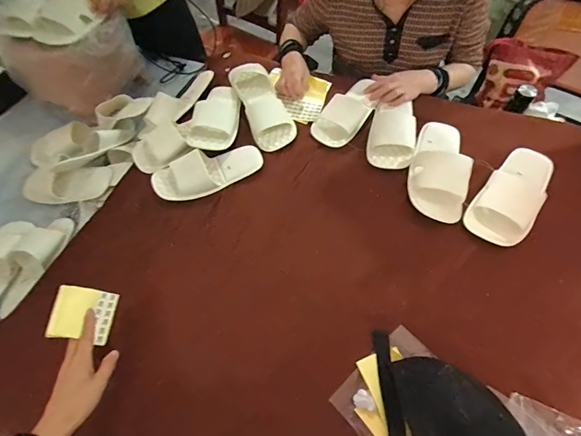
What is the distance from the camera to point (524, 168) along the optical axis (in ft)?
2.468

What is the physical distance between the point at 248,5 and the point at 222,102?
897 mm

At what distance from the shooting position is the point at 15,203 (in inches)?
31.50

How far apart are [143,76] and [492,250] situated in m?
1.034

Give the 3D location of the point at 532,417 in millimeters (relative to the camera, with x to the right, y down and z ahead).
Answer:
(357, 294, 512)

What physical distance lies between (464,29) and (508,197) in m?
0.464

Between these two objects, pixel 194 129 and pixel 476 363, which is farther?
pixel 194 129

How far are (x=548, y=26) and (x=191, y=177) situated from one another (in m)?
2.139

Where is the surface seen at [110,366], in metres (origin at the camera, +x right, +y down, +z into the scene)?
(-0.264, 0.218, 0.508)

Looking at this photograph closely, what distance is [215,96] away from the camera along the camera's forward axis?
34.24 inches

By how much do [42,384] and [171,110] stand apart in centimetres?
62.0

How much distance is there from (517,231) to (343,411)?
46.9 centimetres

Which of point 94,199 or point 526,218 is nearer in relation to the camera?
point 526,218

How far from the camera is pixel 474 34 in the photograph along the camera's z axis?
2.872 feet

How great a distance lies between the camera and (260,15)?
59.48 inches

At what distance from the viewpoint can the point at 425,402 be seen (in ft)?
1.701

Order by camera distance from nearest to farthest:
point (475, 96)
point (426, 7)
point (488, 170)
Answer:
point (488, 170) → point (426, 7) → point (475, 96)

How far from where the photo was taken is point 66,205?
2.707 feet

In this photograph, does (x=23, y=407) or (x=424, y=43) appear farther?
(x=424, y=43)

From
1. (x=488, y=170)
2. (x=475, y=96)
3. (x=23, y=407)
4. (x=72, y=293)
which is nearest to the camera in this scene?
(x=72, y=293)

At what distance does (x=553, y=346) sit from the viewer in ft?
1.911

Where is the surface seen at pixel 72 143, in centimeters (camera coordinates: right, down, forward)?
(-56.8, -19.4, 90.1)

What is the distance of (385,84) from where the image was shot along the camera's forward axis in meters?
0.832
